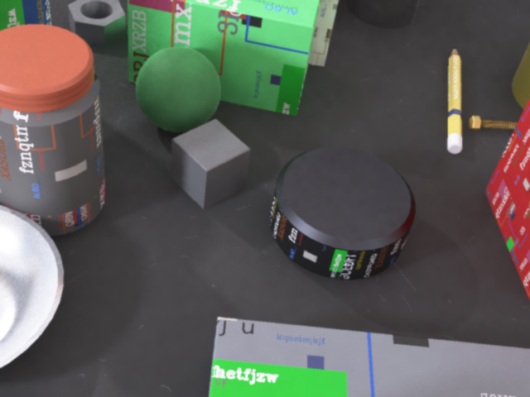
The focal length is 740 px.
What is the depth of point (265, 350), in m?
0.356
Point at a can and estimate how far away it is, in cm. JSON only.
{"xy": [341, 212], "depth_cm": 42.9}
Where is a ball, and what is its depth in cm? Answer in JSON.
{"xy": [178, 89], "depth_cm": 47.0}
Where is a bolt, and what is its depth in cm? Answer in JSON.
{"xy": [489, 124], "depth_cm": 54.9}
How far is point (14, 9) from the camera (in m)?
0.431
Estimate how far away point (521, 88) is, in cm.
57.6
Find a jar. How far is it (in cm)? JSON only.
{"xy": [50, 128], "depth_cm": 37.1}
